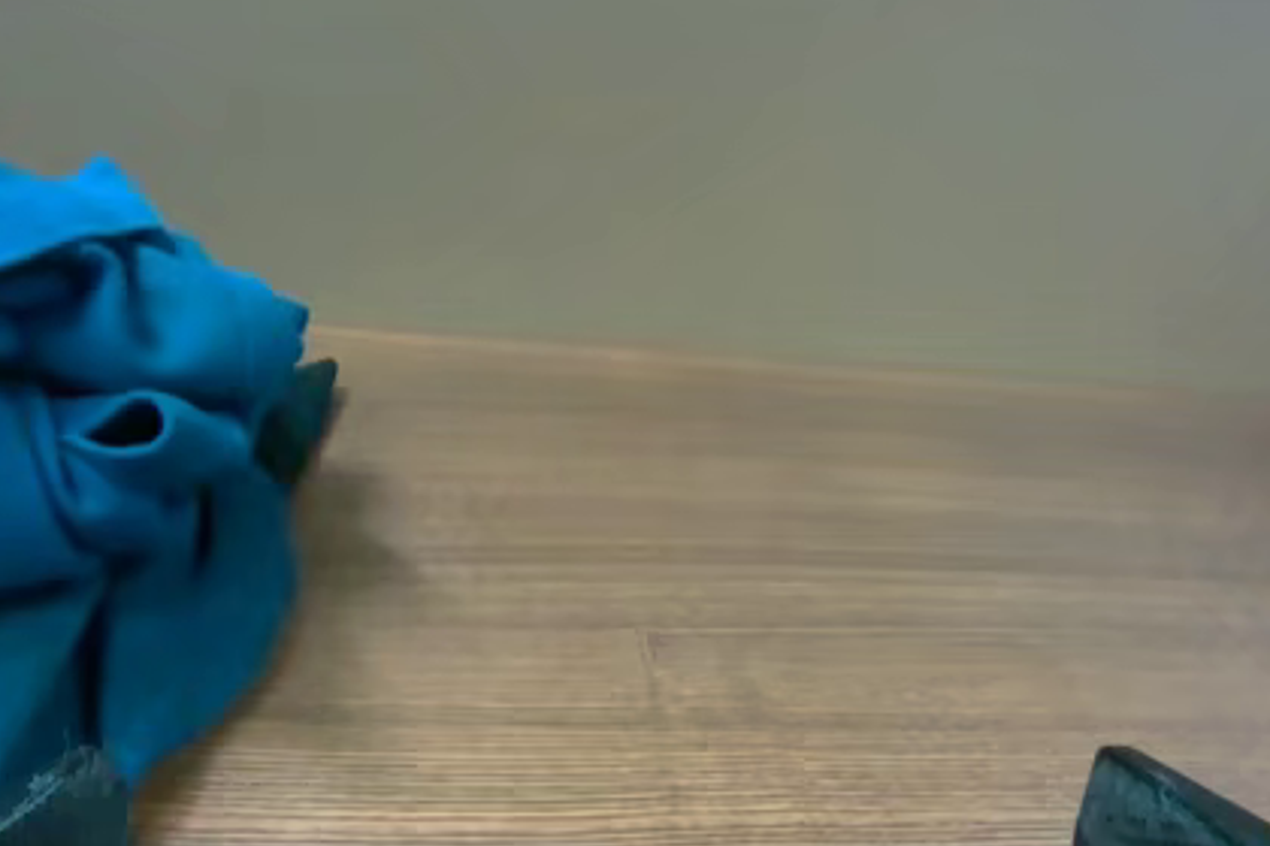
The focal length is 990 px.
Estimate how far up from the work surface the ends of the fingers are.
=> 0.174 meters.
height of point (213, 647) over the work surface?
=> 0.027 meters.
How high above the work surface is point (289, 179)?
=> 0.085 meters.
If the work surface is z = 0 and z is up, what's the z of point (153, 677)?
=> 0.032 meters.
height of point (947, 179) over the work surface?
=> 0.127 meters.
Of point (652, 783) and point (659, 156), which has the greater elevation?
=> Point (659, 156).
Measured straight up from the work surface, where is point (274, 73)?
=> 0.143 meters.
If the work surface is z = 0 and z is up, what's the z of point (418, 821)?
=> 0.000 meters.
